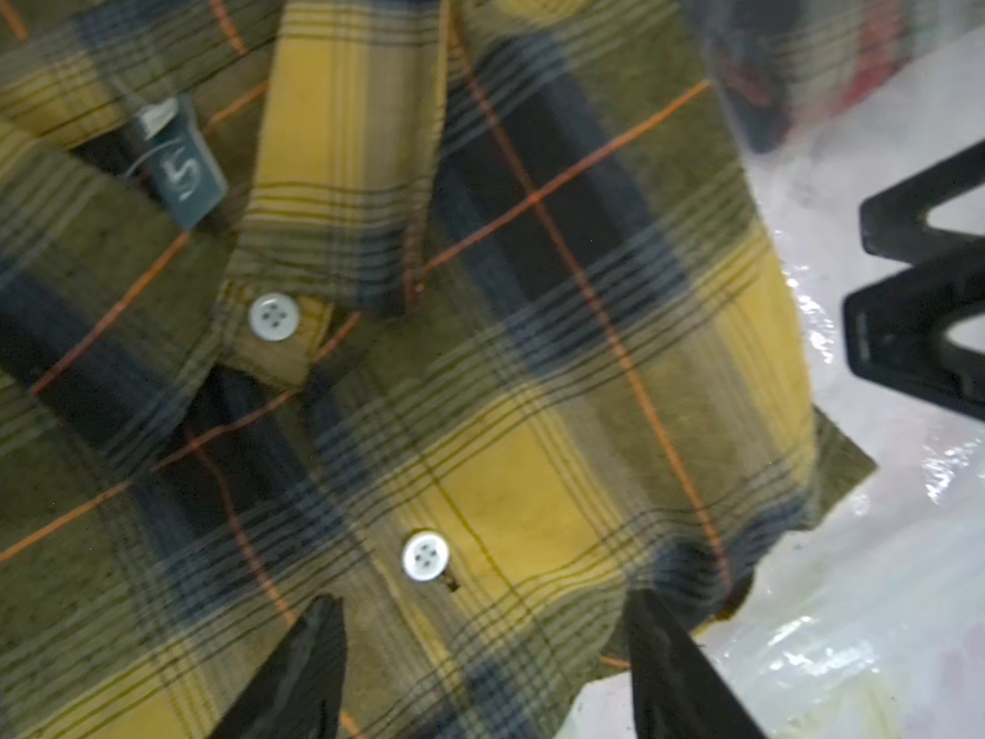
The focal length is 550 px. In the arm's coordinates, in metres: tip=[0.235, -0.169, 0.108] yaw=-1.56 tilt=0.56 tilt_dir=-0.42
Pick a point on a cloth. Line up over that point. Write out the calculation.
Cloth: pixel (51, 489)
Where the gripper would land: (438, 524)
Gap right in the picture ~ -0.096 m
Gap up in the picture ~ 0.012 m
Picture right, in the arm's axes = (cos(yaw), sin(yaw)) = (cos(-1.56), sin(-1.56)) = (0.011, -1.000)
Picture up, in the arm's axes = (-sin(yaw), cos(yaw)) = (1.000, 0.011)
Move = gap right * picture right + gap up * picture up = -0.096 * (0.011, -1.000) + 0.012 * (1.000, 0.011) = (0.011, 0.096) m
Goal = tip + move = (0.235, -0.169) + (0.011, 0.096) = (0.246, -0.073) m
Length of the move = sqrt(0.011**2 + 0.096**2) = 0.097 m
Lined up before the move (within 0.02 m)? 0.097 >= 0.02, so no
